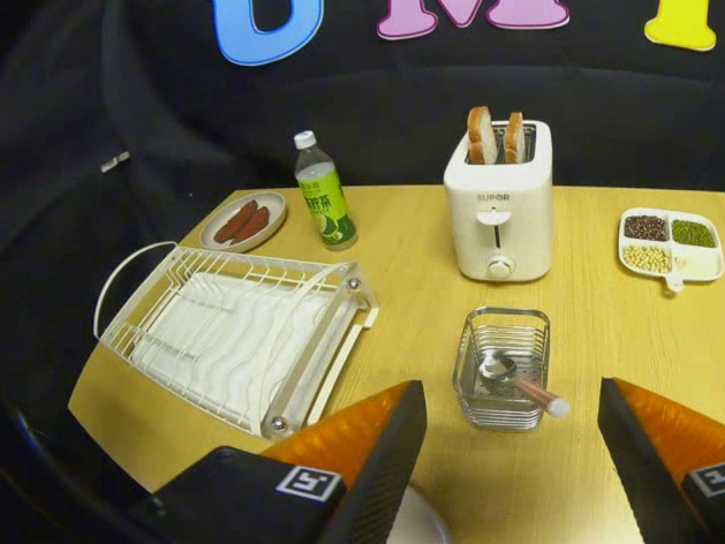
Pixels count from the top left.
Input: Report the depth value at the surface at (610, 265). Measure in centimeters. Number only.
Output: 40.8
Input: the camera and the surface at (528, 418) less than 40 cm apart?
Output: yes
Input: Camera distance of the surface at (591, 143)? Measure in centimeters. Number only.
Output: 58.8
